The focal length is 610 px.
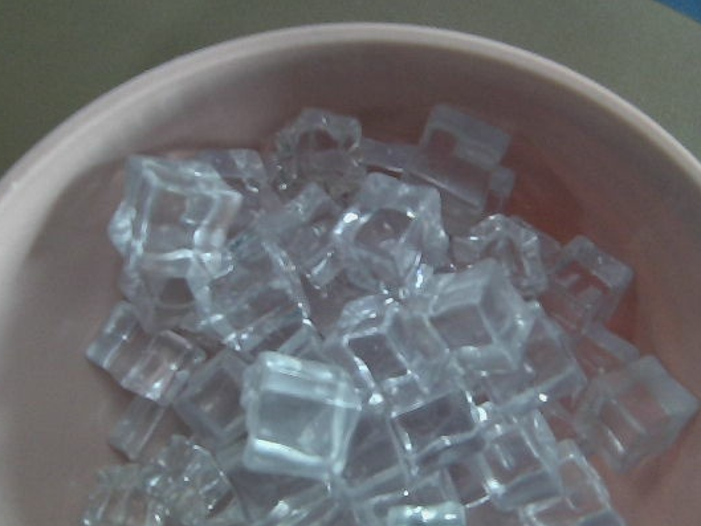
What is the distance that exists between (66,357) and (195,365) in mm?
36

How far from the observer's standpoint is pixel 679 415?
166mm

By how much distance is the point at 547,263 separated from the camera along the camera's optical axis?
17.9cm

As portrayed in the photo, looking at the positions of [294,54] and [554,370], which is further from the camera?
[554,370]

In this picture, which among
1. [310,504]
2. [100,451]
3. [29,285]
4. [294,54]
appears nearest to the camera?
[294,54]

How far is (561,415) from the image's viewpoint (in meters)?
0.174

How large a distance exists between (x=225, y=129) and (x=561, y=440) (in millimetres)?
128

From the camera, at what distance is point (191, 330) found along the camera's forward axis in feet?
0.565

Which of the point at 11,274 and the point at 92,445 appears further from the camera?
the point at 92,445

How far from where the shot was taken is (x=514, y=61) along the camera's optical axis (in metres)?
0.120

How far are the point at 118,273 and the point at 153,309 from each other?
0.064ft

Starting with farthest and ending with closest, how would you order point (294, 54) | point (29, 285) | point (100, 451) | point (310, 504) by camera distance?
point (100, 451) → point (310, 504) → point (29, 285) → point (294, 54)

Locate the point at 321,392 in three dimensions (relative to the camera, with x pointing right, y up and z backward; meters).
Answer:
(-0.007, -0.030, -0.139)

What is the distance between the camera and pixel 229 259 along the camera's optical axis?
0.160 m

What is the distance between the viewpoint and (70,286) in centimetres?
16.6

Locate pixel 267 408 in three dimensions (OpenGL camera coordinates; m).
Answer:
(-0.018, -0.032, -0.133)

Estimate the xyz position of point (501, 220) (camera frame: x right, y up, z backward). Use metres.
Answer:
(0.040, 0.011, -0.163)

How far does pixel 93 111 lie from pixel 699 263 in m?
0.137

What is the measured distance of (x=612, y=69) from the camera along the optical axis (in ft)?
0.709

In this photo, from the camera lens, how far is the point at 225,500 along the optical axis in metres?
0.177

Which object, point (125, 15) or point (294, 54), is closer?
point (294, 54)

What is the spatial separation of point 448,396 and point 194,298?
0.235 ft
